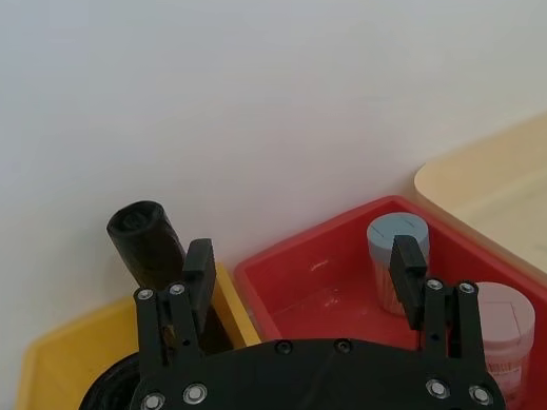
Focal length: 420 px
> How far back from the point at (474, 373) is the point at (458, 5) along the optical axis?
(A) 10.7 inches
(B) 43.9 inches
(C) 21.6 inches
(A)
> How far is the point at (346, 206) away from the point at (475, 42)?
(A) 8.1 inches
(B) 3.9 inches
(A)
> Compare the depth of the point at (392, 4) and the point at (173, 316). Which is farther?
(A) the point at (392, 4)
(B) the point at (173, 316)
(A)
